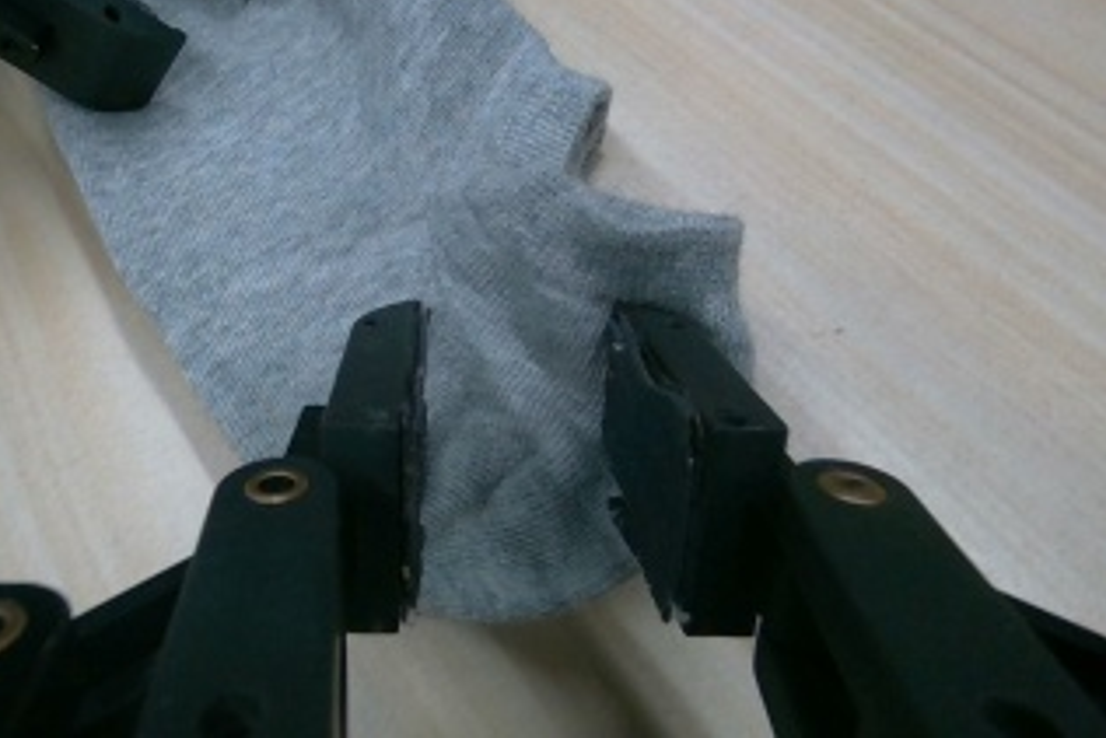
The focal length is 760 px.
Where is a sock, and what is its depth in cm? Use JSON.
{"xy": [358, 124], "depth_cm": 12.8}
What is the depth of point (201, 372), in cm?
10.7
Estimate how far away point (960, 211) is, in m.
0.13
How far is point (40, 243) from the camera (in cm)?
14.7
